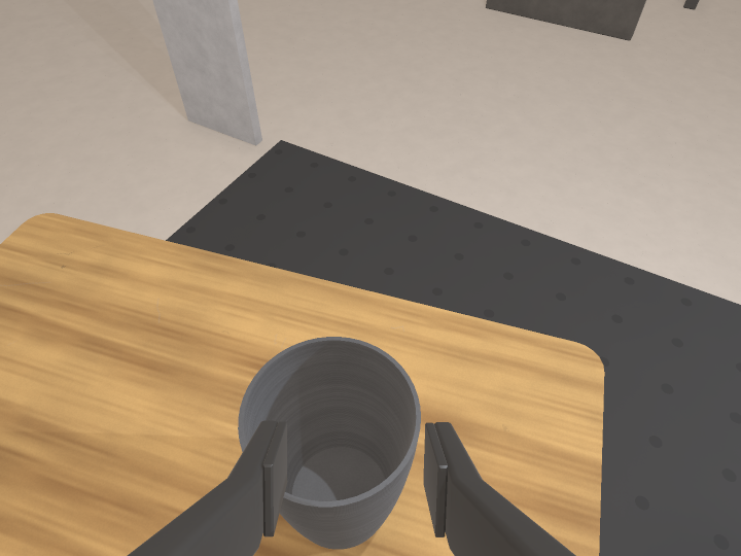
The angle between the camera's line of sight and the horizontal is 49°.
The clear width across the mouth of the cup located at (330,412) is 6 cm.
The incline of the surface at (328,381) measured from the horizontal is 86°.
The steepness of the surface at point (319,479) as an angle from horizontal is 0°.
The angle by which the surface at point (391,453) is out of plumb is 7°.
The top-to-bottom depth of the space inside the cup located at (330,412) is 8 cm.
